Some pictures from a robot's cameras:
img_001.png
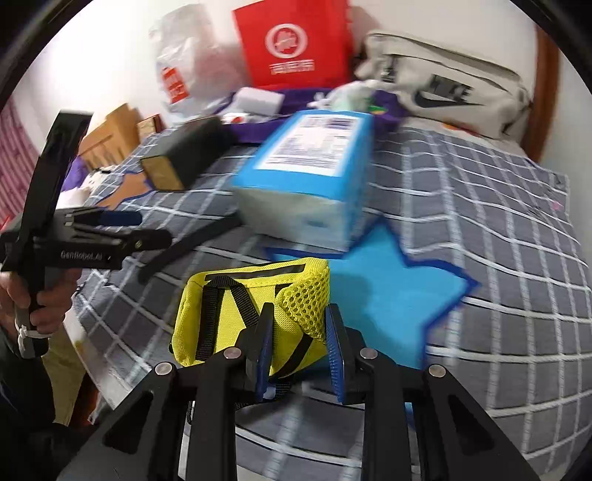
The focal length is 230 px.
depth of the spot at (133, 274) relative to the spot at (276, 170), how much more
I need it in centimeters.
Along the optical axis, the spot at (133, 274) is offset behind the spot at (276, 170) by 3.6cm.
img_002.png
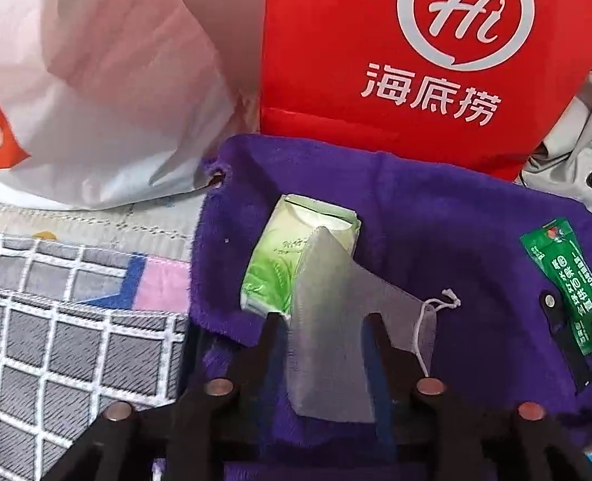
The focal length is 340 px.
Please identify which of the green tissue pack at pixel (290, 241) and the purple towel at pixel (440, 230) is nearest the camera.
Comparing the green tissue pack at pixel (290, 241) and the purple towel at pixel (440, 230), the smaller distance from the camera belongs to the green tissue pack.
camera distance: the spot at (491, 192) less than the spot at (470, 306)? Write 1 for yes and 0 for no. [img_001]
0
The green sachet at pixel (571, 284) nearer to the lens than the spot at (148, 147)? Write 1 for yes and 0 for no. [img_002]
0
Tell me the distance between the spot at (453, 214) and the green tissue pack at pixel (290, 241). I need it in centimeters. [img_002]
The green tissue pack at pixel (290, 241) lies at a distance from the spot at (453, 214) of about 13.9cm.
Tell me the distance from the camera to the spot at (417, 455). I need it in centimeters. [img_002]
The spot at (417, 455) lies at roughly 6.4cm from the camera.
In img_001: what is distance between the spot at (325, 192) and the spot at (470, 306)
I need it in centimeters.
The Euclidean distance from the spot at (325, 192) to the spot at (470, 306) measures 12.9cm.
